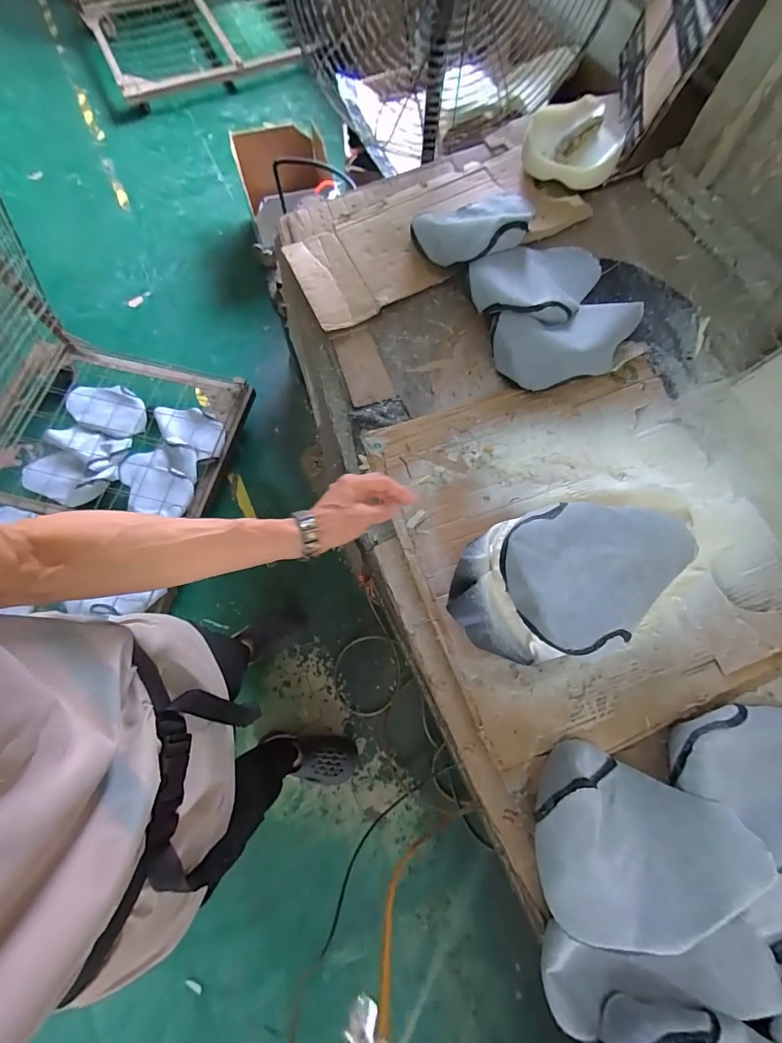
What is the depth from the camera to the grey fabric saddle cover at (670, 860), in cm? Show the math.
Edge pixels: (536, 861), (775, 861)
True size parallel to the image plane ≈ 29.3 cm
Apparent size = 775 - 536 = 239 px
Focal length ≈ 420 px
Depth = focal length × true size / apparent size = 420 × 29.3 / 239 = 51.5 cm
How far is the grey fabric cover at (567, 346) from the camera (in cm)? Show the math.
Edge pixels: (491, 337), (638, 325)
True size parallel to the image plane ≈ 27.1 cm
Apparent size = √((638 - 491)² + (337 - 325)²) = 147 px
Depth = focal length × true size / apparent size = 420 × 27.1 / 147 = 77.4 cm
